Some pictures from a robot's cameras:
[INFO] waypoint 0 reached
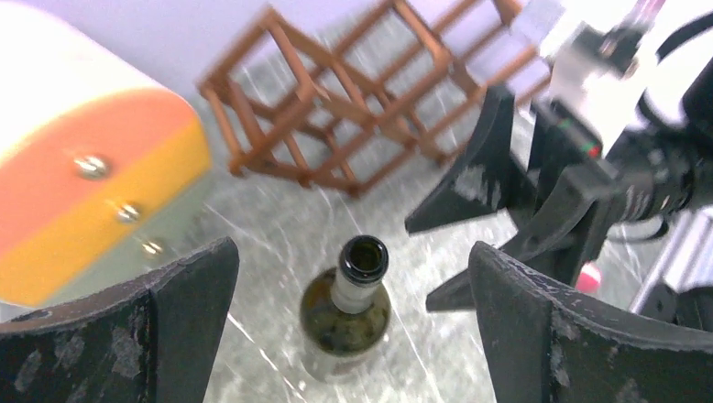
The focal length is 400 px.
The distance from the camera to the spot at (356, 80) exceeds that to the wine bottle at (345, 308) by 25 centimetres.
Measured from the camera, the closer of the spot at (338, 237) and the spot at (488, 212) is the spot at (488, 212).
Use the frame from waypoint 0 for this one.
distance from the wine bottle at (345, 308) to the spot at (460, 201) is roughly 11 centimetres
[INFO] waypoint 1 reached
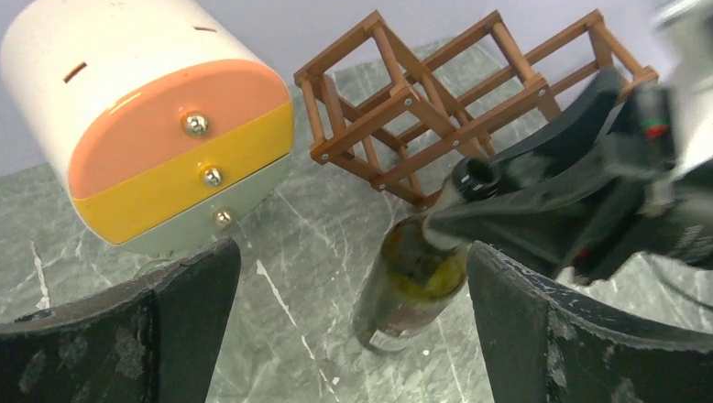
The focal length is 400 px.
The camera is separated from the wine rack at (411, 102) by 38 centimetres.
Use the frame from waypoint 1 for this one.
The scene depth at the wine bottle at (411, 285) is 29 centimetres.
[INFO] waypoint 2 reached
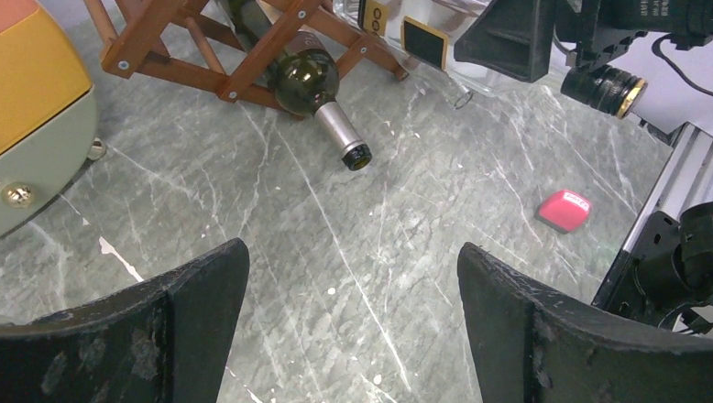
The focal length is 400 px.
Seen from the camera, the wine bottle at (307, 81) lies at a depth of 40 centimetres.
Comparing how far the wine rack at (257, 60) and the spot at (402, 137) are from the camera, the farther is the spot at (402, 137).
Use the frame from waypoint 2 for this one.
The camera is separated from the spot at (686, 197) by 51 centimetres.
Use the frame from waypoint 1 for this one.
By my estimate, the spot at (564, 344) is 7 centimetres from the camera.
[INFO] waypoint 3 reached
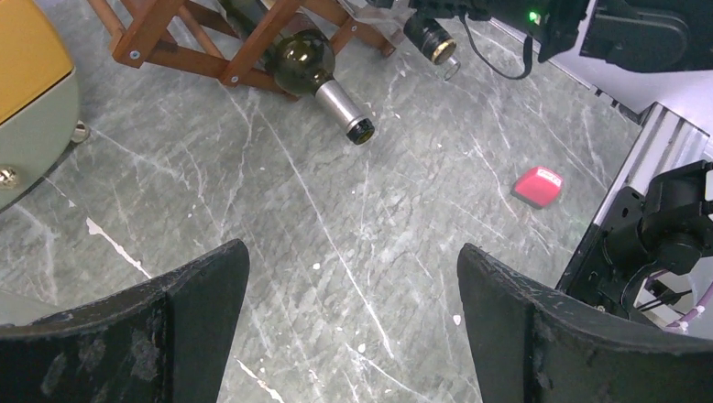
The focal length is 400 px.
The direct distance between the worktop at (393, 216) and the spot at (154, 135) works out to 29 centimetres.
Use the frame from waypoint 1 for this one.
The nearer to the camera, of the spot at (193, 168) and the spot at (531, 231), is the spot at (531, 231).
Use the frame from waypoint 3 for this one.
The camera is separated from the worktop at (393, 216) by 46 centimetres.
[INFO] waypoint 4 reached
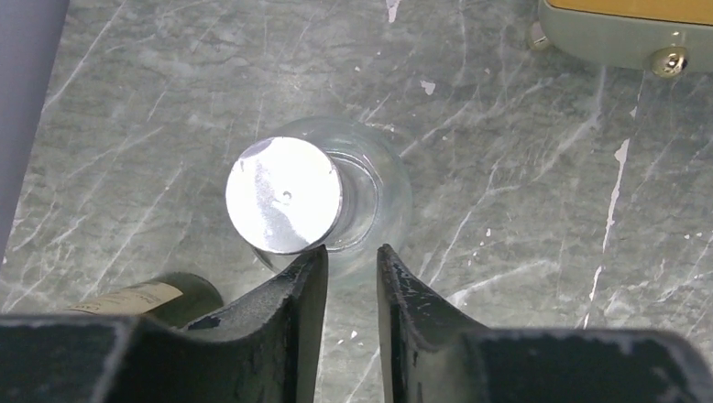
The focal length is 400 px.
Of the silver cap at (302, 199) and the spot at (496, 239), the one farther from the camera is the spot at (496, 239).
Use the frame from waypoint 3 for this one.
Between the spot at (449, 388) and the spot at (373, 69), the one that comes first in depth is the spot at (449, 388).
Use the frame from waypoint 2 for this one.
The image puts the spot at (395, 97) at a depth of 53 centimetres.
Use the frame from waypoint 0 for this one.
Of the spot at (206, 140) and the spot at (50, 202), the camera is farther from the spot at (206, 140).
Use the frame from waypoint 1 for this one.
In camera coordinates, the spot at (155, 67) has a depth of 32 centimetres.
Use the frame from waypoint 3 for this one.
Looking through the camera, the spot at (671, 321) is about 45 centimetres away.
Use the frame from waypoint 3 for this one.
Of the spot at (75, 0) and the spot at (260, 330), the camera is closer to the spot at (260, 330).
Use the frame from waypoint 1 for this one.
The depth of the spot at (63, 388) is 7 centimetres.
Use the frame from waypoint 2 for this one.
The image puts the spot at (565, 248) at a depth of 46 centimetres.
